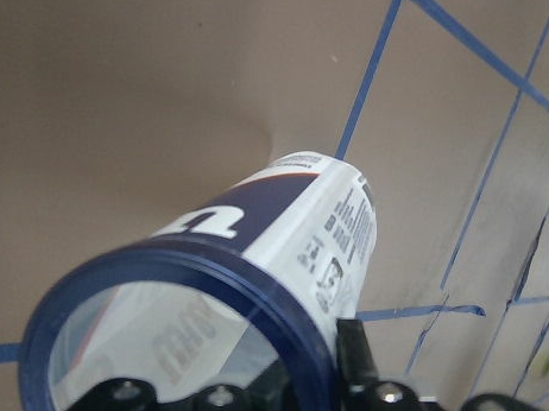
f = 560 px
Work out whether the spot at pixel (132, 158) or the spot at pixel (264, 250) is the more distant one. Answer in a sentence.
Of the spot at pixel (132, 158) and the spot at pixel (264, 250), the camera is farther from the spot at pixel (132, 158).
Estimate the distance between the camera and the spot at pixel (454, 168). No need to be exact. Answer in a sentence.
The spot at pixel (454, 168) has a depth from the camera of 49 cm.
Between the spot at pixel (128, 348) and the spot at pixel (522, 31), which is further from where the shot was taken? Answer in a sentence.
Between the spot at pixel (522, 31) and the spot at pixel (128, 348), the more distant from the lens is the spot at pixel (522, 31).
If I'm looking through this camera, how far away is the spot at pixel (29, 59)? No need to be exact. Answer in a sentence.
The distance from the camera to the spot at pixel (29, 59) is 21 cm.
